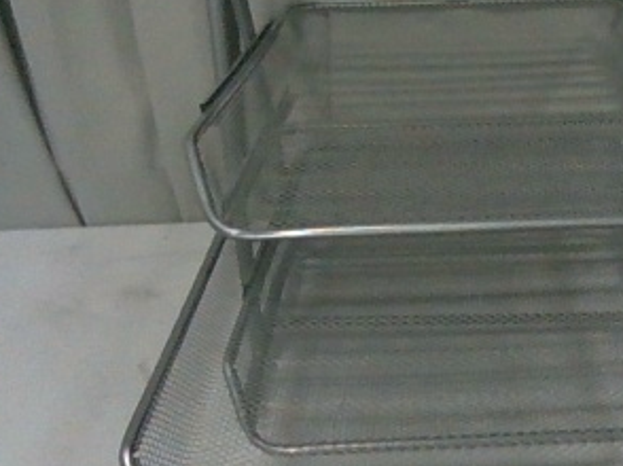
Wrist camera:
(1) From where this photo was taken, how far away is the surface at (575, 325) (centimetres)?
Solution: ~56.7 cm
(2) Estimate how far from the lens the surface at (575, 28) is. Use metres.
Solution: ~0.651 m
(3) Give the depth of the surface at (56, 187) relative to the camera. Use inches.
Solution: ~29.9 in
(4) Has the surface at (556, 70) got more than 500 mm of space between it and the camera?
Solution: yep
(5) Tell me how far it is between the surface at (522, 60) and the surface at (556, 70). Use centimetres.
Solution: ~2.9 cm
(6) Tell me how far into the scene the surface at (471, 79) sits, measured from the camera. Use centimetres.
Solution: ~68.2 cm
